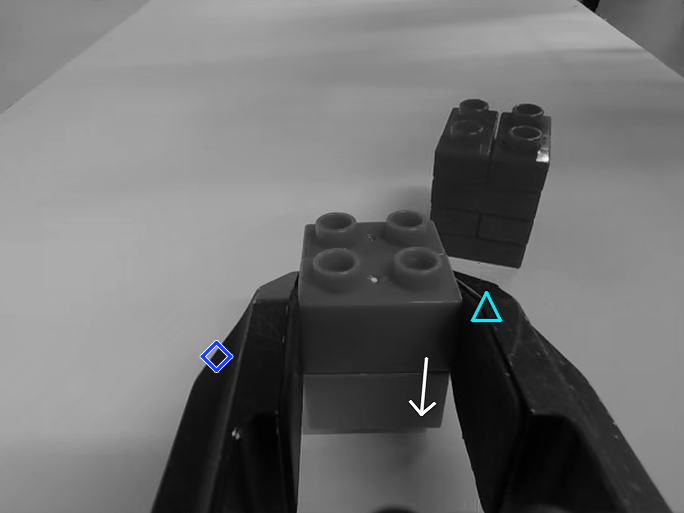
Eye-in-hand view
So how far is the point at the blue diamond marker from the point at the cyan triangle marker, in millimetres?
~45 mm
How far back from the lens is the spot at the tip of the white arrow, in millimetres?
~93 mm
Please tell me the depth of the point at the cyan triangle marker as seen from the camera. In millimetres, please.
~77 mm
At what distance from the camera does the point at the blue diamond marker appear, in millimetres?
~70 mm
